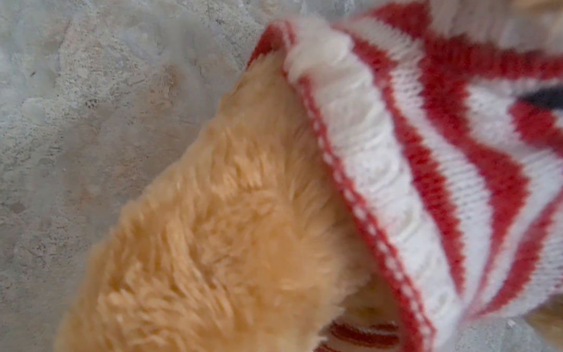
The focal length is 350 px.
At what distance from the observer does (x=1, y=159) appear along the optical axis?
0.431ft

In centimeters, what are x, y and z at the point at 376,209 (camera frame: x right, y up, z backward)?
(2.2, -0.9, -9.4)

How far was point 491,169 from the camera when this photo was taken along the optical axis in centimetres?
10.7

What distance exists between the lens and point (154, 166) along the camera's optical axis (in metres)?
0.17

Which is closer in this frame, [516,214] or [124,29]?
[516,214]

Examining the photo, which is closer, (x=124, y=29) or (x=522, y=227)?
(x=522, y=227)

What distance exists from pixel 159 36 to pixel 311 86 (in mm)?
126

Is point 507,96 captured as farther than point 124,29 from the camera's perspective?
No

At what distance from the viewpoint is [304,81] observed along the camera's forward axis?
102mm

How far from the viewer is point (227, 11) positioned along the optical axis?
0.22 m

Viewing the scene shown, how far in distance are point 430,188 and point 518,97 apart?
33mm

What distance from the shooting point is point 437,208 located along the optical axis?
99 mm

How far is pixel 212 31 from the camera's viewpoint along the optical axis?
0.21 meters

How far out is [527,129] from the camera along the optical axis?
0.372 feet

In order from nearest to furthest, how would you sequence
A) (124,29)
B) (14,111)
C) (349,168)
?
(349,168), (14,111), (124,29)

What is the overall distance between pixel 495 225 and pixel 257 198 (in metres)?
0.06

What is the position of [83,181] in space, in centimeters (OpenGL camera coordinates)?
(-9.2, -0.1, -14.8)

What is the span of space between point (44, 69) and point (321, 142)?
139 millimetres

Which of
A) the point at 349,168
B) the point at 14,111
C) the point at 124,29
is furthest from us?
the point at 124,29

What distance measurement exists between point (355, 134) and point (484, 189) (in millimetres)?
35

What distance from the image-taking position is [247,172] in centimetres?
9.3

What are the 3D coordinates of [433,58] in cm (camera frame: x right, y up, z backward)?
(3.7, 2.7, -11.3)

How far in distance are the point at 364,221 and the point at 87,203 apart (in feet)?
0.40
